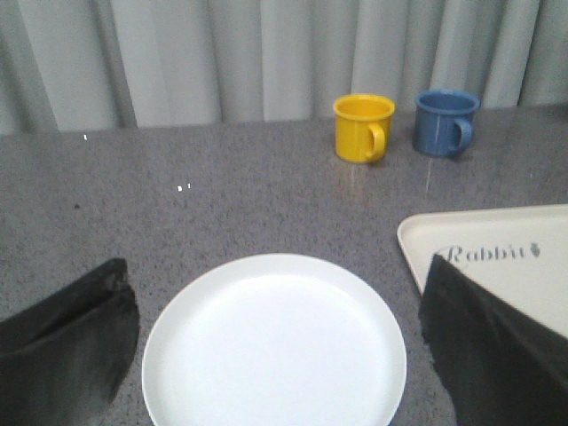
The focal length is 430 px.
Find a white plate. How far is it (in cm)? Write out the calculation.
Location: (275, 339)
Edges: (148, 339), (402, 339)
Size in the image = 402 − 148 = 254 px
Real size ≈ 18.9 cm
Distance = focal length × real size / size in the image = 430 × 18.9 / 254 = 32.0 cm
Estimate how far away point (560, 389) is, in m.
0.062
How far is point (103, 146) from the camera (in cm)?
62.9
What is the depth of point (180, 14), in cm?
59.3
